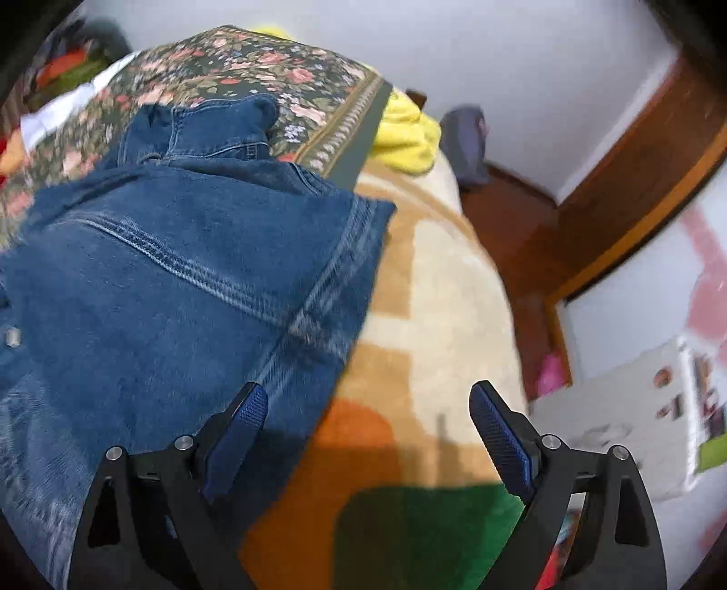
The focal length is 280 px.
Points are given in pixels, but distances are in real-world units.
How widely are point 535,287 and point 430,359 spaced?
127.2 cm

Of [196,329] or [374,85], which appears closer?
[196,329]

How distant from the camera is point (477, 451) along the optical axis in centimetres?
15.4

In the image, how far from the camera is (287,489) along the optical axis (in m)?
0.111

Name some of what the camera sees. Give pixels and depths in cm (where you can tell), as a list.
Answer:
- yellow cloth (405, 136): 34.7 cm
- wooden door (636, 182)
- beige blanket (436, 309): 18.8 cm
- grey bag (464, 136): 117.8 cm

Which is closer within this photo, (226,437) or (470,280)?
(226,437)

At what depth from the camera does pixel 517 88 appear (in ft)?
3.390

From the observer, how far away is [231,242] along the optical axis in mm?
145

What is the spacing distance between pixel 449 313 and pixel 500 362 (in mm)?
66

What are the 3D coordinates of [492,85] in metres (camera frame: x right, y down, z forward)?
(0.694, -1.216, 1.051)

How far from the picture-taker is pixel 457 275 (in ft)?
0.706

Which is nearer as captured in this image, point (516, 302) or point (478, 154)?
point (516, 302)

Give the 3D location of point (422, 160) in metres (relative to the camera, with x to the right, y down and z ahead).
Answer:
(0.084, -0.217, 0.369)

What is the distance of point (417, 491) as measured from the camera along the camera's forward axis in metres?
0.130

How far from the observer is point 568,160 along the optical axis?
140.6cm

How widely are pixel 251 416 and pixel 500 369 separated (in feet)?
0.618

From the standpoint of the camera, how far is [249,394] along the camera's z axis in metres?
0.089
